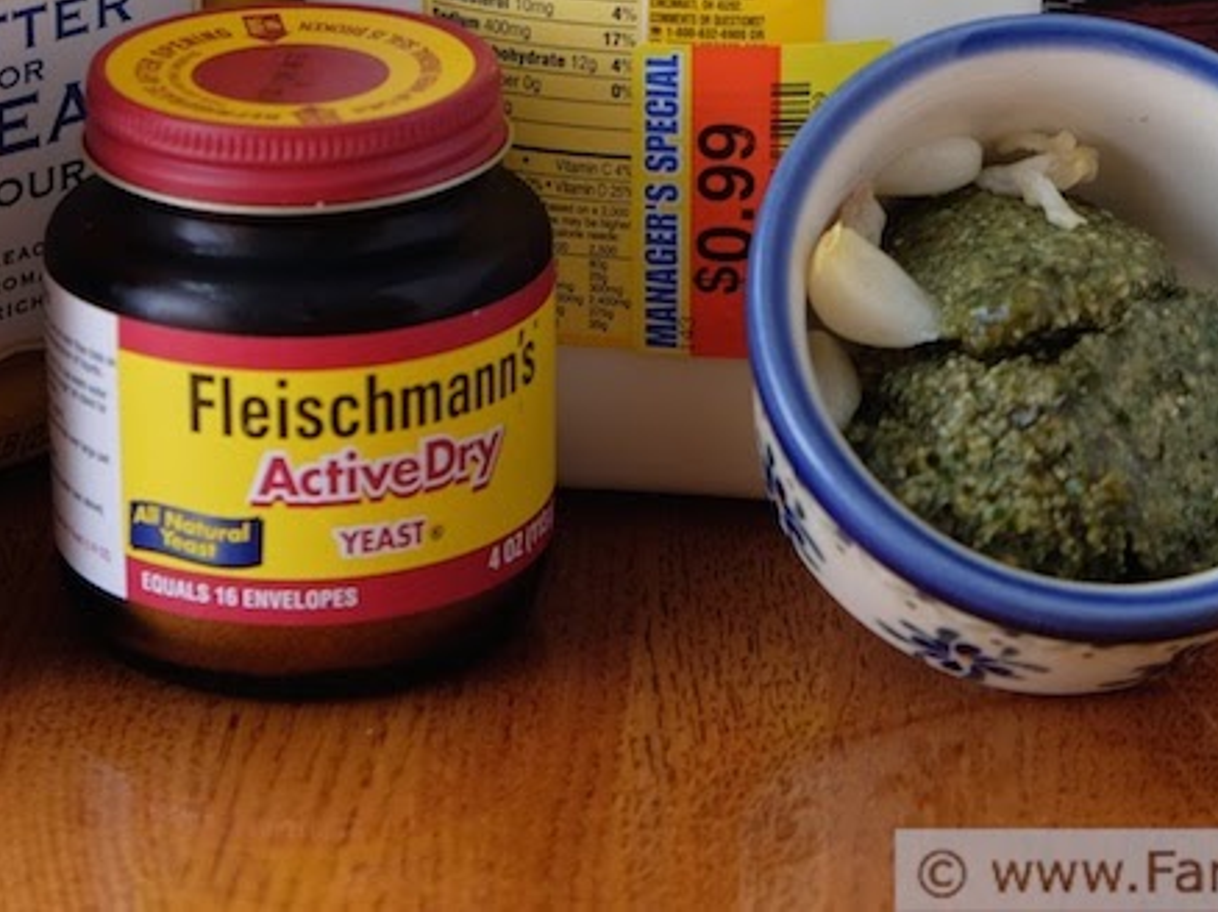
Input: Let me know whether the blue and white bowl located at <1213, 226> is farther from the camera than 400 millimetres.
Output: Yes.
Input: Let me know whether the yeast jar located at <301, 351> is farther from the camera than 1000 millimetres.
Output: No.
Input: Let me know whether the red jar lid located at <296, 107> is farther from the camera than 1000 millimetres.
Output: No.
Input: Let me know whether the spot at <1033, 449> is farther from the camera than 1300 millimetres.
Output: No.
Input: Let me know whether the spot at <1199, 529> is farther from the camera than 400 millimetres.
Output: Yes.
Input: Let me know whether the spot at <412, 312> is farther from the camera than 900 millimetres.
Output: No.
